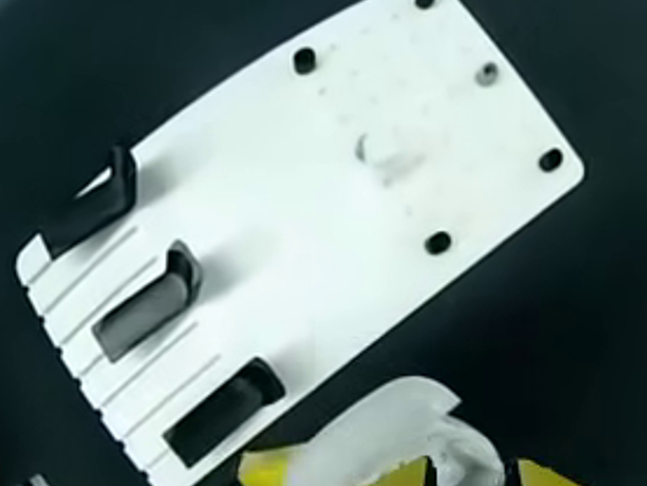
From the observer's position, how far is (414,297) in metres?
0.244

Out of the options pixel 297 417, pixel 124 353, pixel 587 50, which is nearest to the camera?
pixel 124 353

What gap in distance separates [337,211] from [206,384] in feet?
0.361

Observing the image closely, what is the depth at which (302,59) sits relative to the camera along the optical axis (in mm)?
252

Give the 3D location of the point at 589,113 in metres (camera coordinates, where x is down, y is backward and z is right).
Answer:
(-0.083, -0.261, 0.157)

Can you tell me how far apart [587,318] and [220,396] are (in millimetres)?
202

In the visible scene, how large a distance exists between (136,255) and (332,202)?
0.354ft

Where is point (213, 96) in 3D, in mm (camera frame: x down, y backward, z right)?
(-78, -257, -63)

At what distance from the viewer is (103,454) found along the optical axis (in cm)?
24.4

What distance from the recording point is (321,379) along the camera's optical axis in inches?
9.48

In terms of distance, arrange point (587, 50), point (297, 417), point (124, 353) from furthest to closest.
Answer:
point (587, 50)
point (297, 417)
point (124, 353)

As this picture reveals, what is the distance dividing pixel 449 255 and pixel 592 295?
9.0 cm

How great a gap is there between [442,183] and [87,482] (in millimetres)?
265

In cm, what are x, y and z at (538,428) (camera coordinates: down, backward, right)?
(10.5, -24.1, 11.5)

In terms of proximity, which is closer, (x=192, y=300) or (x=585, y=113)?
(x=192, y=300)

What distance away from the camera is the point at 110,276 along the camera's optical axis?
24.8 centimetres

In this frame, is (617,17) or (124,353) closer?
(124,353)

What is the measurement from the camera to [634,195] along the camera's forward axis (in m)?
0.255

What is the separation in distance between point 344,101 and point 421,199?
6.7 cm

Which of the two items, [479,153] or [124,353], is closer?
[124,353]

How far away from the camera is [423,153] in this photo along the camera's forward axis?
252mm

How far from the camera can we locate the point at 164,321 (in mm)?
228

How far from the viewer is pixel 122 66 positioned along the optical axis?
270mm
